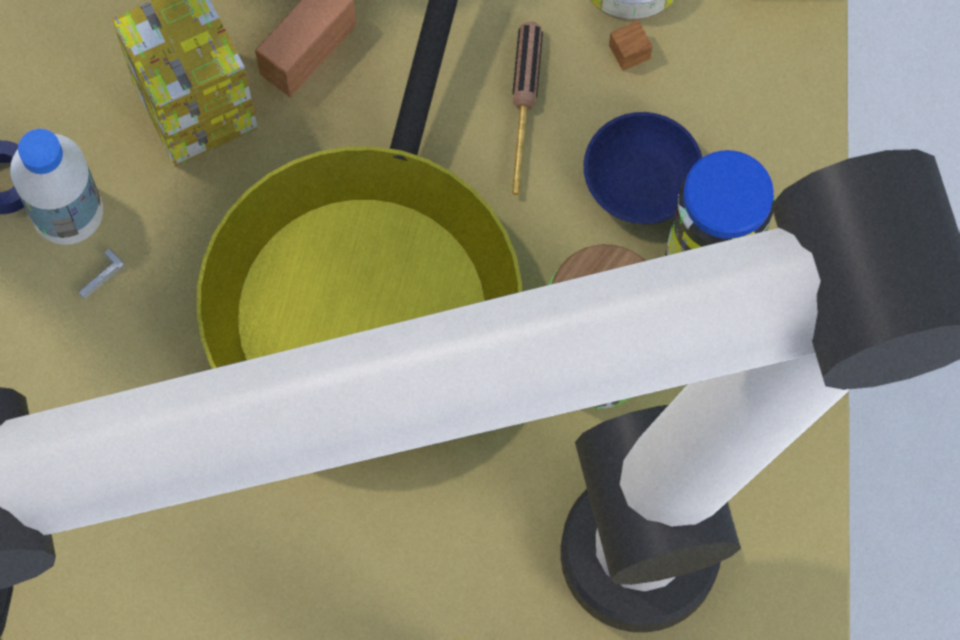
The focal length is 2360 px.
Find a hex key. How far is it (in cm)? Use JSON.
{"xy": [104, 275], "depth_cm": 177.7}
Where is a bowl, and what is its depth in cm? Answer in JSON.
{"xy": [639, 166], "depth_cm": 181.0}
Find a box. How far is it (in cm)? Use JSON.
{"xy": [186, 75], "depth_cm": 171.1}
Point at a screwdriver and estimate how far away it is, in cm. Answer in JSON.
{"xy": [525, 85], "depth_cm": 181.6}
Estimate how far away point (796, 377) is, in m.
1.256
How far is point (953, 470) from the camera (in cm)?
268.7
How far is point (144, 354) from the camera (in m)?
1.765
